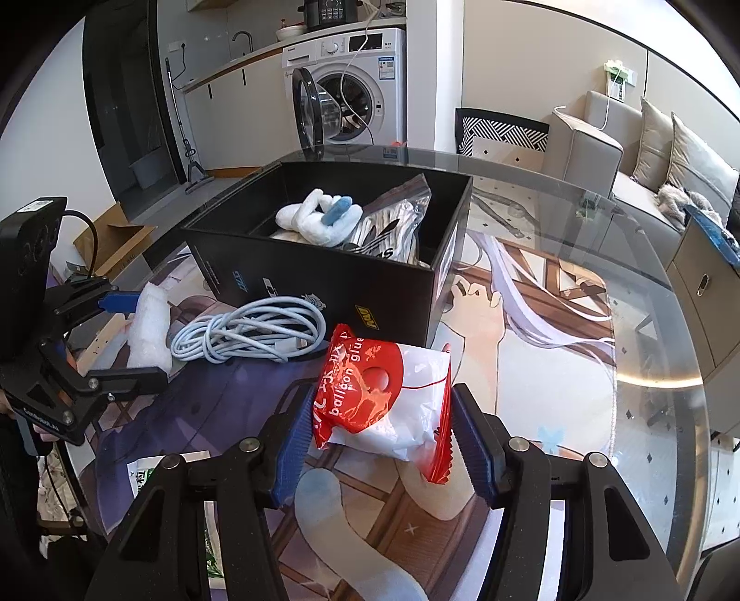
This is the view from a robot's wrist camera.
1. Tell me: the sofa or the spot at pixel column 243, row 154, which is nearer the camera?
Going with the sofa.
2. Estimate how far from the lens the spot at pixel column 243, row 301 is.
Maybe 187 millimeters.
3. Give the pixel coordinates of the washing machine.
column 352, row 92
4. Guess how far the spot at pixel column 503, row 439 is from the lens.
79 millimeters.
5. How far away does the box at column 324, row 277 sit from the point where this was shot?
The camera is 133 millimeters from the box at column 324, row 277.
